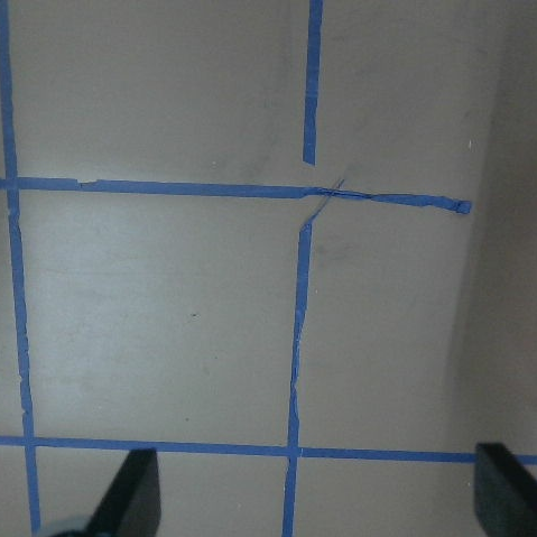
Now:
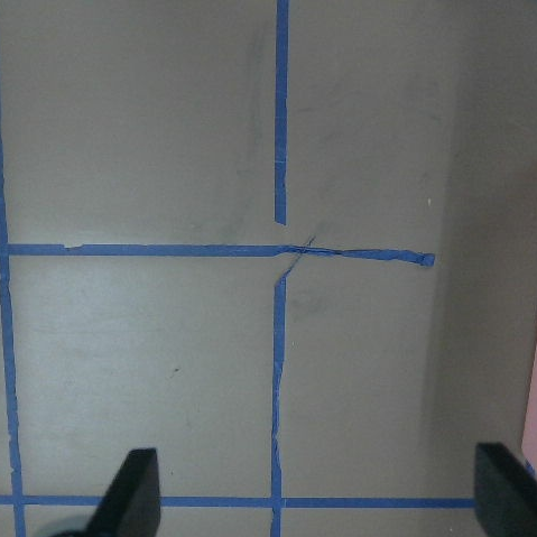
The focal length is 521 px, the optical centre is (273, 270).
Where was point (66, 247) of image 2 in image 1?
[80, 182]
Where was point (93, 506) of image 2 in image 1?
[106, 450]
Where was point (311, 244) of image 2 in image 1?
[340, 187]
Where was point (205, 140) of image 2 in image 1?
[231, 69]
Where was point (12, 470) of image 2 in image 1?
[23, 411]
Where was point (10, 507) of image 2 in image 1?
[21, 448]
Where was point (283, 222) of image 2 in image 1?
[311, 162]
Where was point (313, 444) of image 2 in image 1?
[333, 395]
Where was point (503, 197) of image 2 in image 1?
out of view
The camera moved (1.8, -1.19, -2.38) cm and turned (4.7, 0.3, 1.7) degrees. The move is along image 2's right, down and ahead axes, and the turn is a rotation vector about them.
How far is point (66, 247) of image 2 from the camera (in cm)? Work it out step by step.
Match in image 1: (80, 182)
Lens distortion: small
Corrected for the turn = (80, 182) rotated by (-4.7, -0.3, -1.7) degrees = (77, 231)
Disparity in y = 231 - 247 = -16 px
Pixels from centre = 231 - 270 = -39 px
Depth = (focal length * move down - pixels from centre * move ahead) / disparity = (521 * (-1.19) - (-39) * (-2.38)) / (-16) = (-619.99 - 92.82) / (-16) = -712.81 / (-16) = 44.6 cm
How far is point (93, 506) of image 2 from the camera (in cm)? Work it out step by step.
Match in image 1: (106, 450)
Lens distortion: small
Corrected for the turn = (106, 450) rotated by (-4.7, -0.3, -1.7) degrees = (104, 505)
Disparity in x = 104 - 93 = 11 px
Pixels from centre = 104 - 273 = -169 px
Depth = (focal length * move right - pixels from centre * move ahead) / disparity = (521 * 1.8 - (-169) * (-2.38)) / 11 = (937.8 - 402.22) / 11 = 535.58 / 11 = 48.7 cm
